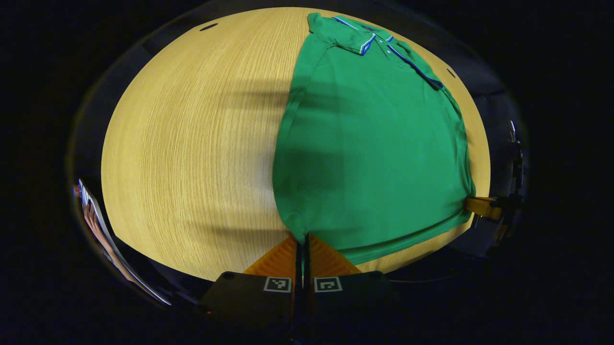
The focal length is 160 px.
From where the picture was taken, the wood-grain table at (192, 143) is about 13.1 centimeters away.
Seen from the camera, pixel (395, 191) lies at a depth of 16.8 centimeters.
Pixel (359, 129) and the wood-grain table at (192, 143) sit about 18.5 centimeters from each other.
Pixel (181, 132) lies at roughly 12.8 centimeters from the camera.
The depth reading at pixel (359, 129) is 15.3 centimeters.
